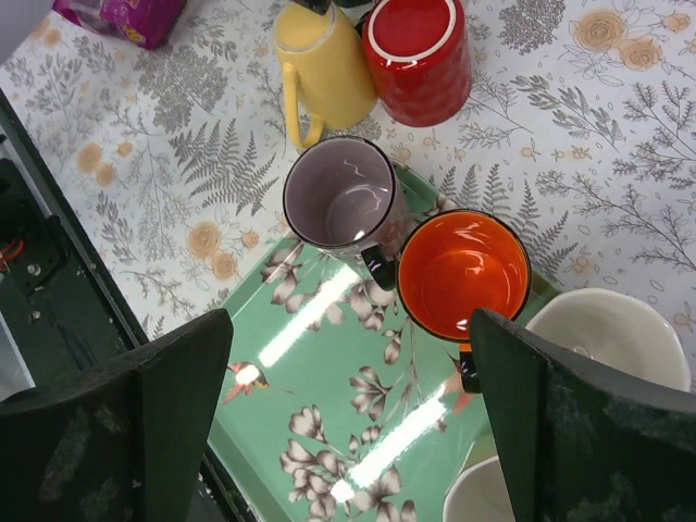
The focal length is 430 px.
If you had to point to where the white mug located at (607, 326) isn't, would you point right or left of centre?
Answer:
left
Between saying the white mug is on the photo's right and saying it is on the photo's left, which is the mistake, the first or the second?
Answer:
the second
